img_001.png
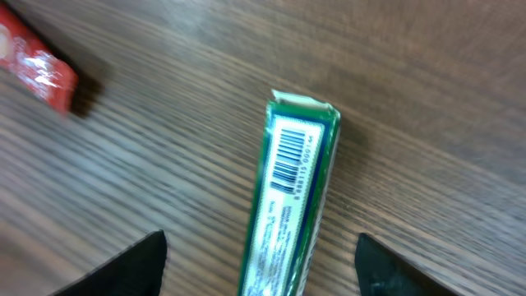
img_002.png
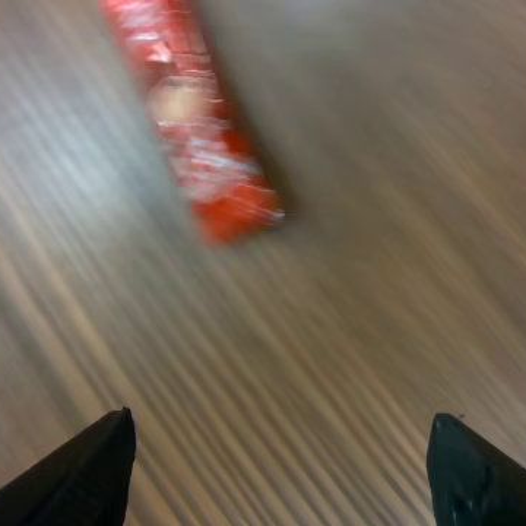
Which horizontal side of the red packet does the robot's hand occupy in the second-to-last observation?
Right

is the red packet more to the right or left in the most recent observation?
Left

